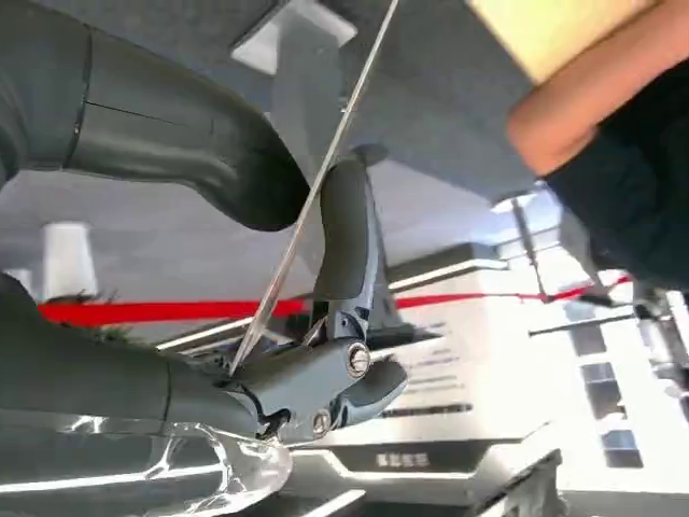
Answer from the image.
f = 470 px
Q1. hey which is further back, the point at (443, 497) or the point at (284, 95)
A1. The point at (443, 497).

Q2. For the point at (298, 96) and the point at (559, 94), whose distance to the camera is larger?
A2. The point at (298, 96).

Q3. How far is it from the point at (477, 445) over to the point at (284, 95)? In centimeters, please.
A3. 518 centimeters.

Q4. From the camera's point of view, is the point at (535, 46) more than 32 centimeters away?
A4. Yes.

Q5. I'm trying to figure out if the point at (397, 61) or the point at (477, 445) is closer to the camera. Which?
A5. The point at (397, 61).

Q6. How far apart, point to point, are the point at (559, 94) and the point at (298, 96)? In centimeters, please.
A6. 90 centimeters.

